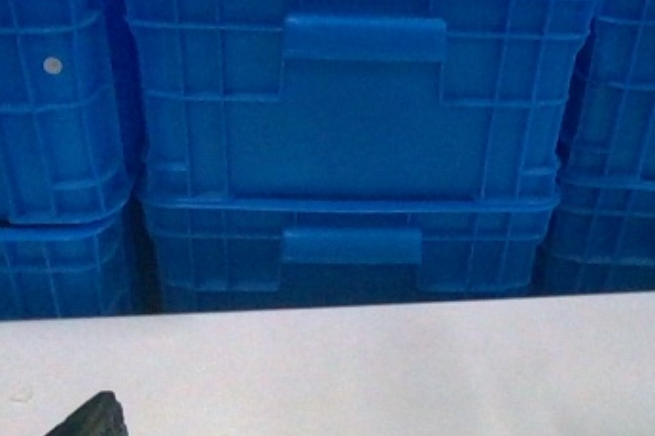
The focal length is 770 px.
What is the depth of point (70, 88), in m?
0.463
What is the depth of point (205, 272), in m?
0.585
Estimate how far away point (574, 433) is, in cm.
44.7
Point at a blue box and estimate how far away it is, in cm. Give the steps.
Location: (371, 86)
Edges: (139, 44), (580, 44)
Span in pixels = 580 - 139 = 441 px
Actual span ≈ 29.1 cm
Distance from the camera = focal length × actual span / span in pixels = 770 × 29.1 / 441 = 50.8 cm
